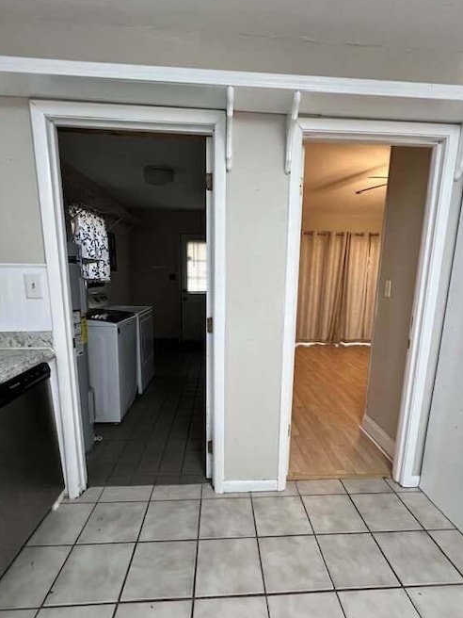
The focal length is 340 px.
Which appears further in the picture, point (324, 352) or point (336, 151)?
point (324, 352)

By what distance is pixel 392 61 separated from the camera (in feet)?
5.90

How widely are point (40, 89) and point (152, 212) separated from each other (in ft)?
16.0

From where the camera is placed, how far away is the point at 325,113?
1.73m

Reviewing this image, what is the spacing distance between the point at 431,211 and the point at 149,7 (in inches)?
64.9

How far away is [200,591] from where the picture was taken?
51.4 inches

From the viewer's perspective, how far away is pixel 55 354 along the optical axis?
5.97ft

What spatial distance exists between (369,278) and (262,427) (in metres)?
4.76

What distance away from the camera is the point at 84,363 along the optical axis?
251 cm

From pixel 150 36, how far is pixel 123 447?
245 cm

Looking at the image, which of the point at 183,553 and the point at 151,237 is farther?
the point at 151,237

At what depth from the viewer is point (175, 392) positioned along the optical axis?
12.2 feet

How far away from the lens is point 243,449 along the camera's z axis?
1965mm

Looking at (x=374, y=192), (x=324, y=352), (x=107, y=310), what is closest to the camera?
(x=107, y=310)

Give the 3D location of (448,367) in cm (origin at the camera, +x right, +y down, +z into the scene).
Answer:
(121, 34, 186)

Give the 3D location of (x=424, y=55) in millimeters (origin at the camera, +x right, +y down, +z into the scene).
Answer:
(954, -1232, 1797)

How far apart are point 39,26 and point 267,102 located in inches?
43.1

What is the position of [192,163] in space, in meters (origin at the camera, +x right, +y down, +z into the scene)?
(-0.39, -1.44, 3.63)

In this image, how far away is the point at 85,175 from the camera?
4.06 m

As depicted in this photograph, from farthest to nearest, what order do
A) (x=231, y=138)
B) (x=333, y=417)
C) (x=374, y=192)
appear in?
(x=374, y=192)
(x=333, y=417)
(x=231, y=138)

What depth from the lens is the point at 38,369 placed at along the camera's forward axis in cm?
168

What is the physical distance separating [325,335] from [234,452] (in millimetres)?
4452

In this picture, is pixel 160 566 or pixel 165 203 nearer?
pixel 160 566
